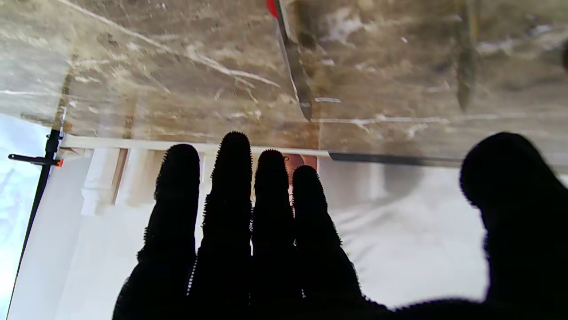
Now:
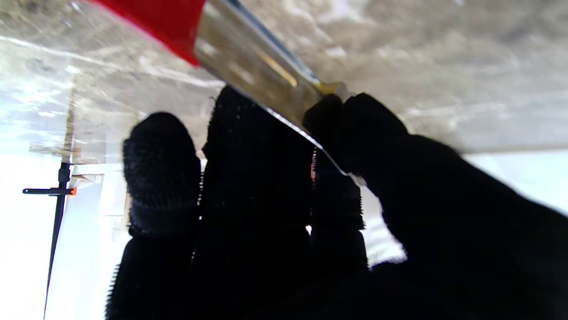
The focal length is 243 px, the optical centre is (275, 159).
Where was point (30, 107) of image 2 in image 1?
[72, 71]
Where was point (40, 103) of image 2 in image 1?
[83, 68]
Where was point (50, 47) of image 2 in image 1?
[126, 27]
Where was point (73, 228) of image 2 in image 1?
[56, 198]
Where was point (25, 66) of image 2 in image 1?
[96, 38]
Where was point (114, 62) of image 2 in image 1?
[168, 45]
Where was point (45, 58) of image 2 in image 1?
[116, 34]
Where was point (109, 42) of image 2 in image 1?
[173, 31]
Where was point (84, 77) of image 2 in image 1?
[138, 53]
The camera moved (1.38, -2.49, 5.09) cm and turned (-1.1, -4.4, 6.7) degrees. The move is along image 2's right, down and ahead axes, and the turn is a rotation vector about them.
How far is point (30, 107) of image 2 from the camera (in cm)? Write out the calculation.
Match in image 1: (72, 71)
Lens distortion: small
Corrected for the turn = (72, 71) rotated by (1.1, 4.4, -6.7) degrees = (92, 93)
Shift in x = 92 - 30 = 62 px
Pixels from centre = 92 - 275 = -183 px
Depth = (focal length * move right - pixels from centre * move ahead) / shift = (243 * 1.38 - (-183) * 5.09) / 62 = (335.34 - (-931.47)) / 62 = 1266.81 / 62 = 20.4 cm
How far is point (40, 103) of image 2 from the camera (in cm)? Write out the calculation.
Match in image 1: (83, 68)
Lens distortion: small
Corrected for the turn = (83, 68) rotated by (1.1, 4.4, -6.7) degrees = (102, 89)
Shift in x = 102 - 40 = 62 px
Pixels from centre = 102 - 275 = -173 px
Depth = (focal length * move right - pixels from centre * move ahead) / shift = (243 * 1.38 - (-173) * 5.09) / 62 = (335.34 - (-880.57)) / 62 = 1215.91 / 62 = 19.6 cm
